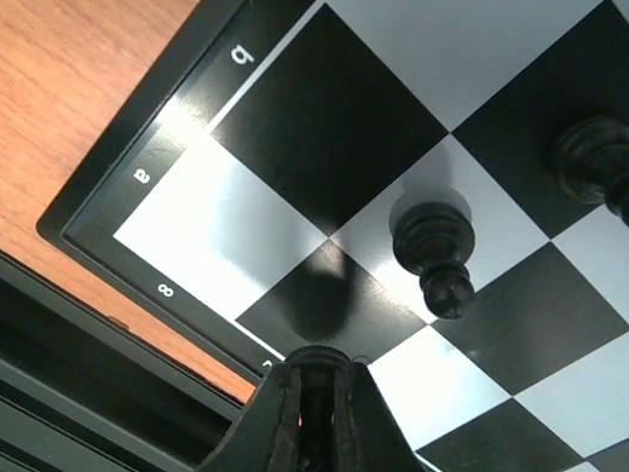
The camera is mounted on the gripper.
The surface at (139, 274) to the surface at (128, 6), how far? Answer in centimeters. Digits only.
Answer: 5.6
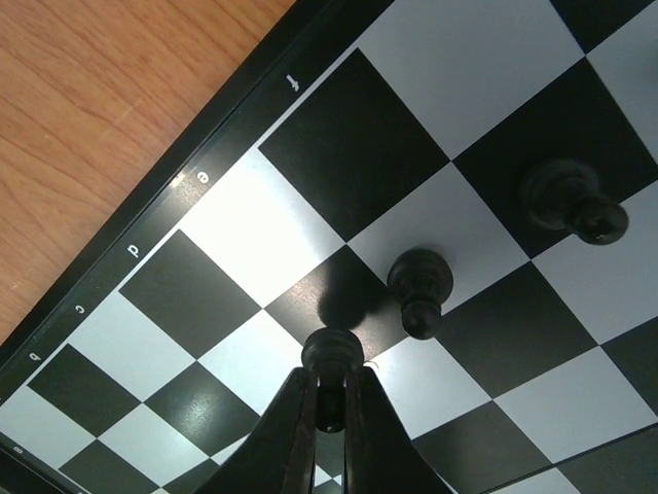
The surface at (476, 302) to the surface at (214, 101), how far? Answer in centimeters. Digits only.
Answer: 8.0
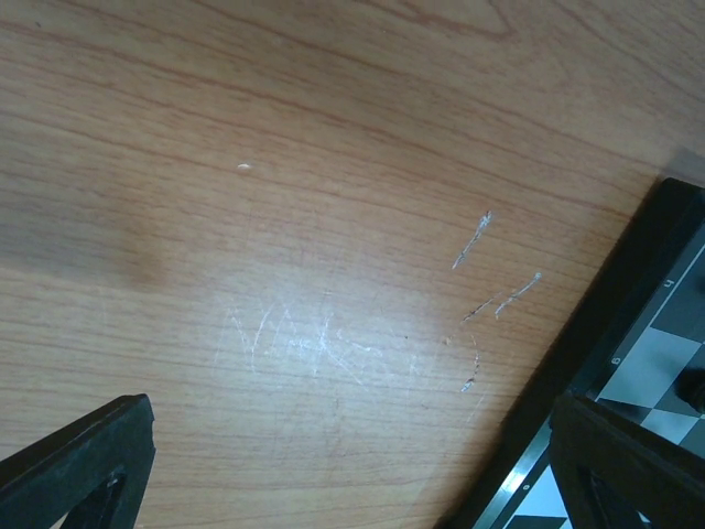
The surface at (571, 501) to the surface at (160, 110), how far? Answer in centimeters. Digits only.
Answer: 12.3
